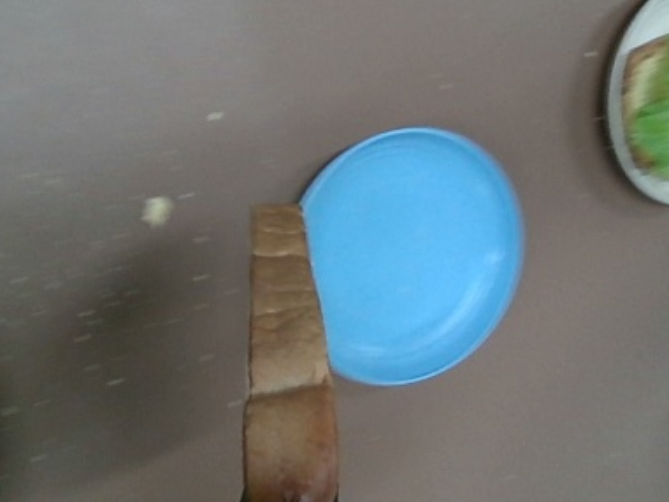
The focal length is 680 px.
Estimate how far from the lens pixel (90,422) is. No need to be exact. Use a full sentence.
From where the picture was taken, pixel (90,422) is about 473 mm away.
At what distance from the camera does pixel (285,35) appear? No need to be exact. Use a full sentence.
From the lens, pixel (285,35) is about 469 mm away.
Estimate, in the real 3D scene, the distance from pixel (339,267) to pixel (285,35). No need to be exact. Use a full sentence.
As the crow flies, pixel (339,267) to pixel (285,35) is 171 mm.
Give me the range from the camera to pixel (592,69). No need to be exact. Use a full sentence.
The camera sees pixel (592,69) at a depth of 571 mm.
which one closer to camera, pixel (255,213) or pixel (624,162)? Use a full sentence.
Measured from the camera, the closer of pixel (255,213) and pixel (624,162) is pixel (255,213).
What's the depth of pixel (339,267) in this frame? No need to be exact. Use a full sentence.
The camera's distance to pixel (339,267) comes out to 514 mm.
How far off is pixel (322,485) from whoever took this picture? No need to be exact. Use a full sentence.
The estimated depth of pixel (322,485) from the camera is 136 mm.
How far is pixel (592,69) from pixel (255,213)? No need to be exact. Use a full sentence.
Between pixel (592,69) and pixel (255,213), the distance is 446 mm.
